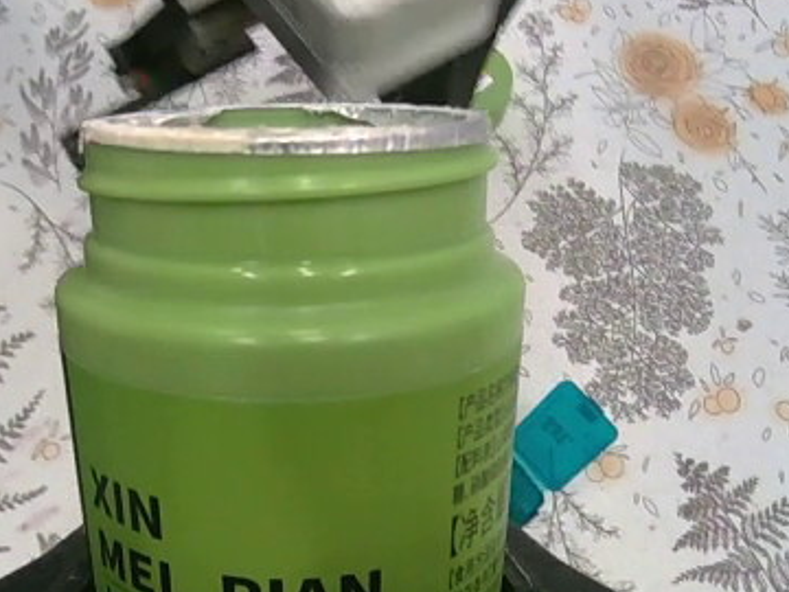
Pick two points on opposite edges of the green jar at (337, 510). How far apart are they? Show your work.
Physical size ≈ 4.3 cm
Endpoints: (86, 510), (505, 510)
Size in the image = 505 − 86 = 419 px
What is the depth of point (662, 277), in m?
0.382
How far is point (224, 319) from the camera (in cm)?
7.2
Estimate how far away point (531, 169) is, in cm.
40.4
